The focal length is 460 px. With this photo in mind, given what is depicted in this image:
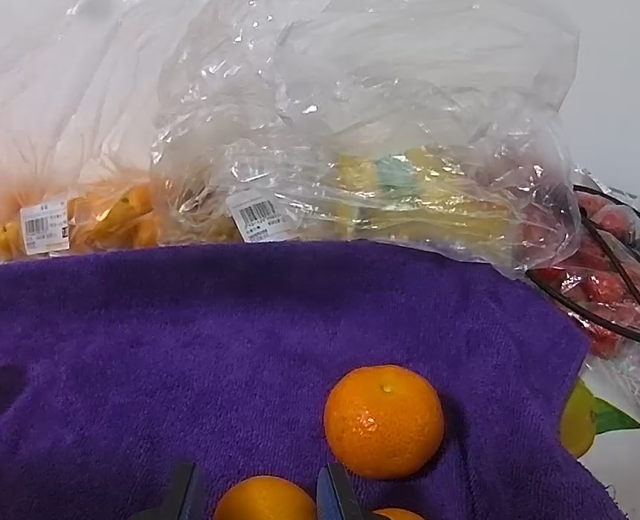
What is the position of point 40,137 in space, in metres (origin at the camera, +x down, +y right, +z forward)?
(-0.084, -0.164, 0.236)

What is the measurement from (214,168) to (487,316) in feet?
0.518

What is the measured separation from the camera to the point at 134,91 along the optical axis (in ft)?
0.777

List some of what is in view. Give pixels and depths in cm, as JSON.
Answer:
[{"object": "round orange", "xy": [384, 422], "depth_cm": 13.7}, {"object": "purple towel", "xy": [175, 329], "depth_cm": 21.9}]

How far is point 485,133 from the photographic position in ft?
0.619

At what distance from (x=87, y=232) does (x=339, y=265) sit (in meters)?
0.171

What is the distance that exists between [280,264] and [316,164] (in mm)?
54

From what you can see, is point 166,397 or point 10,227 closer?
point 166,397

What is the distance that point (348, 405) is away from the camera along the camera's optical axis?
144mm

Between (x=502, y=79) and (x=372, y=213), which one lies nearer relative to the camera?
(x=502, y=79)

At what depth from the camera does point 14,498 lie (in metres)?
0.129

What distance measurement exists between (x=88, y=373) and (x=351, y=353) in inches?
4.89

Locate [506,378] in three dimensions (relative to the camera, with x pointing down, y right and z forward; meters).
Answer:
(0.039, 0.067, 0.150)

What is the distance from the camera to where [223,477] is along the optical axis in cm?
14.6

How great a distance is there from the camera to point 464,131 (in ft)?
0.632

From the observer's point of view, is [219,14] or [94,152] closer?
[219,14]

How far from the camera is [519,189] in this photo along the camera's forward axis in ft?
0.625

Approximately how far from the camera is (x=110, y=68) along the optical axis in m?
0.213
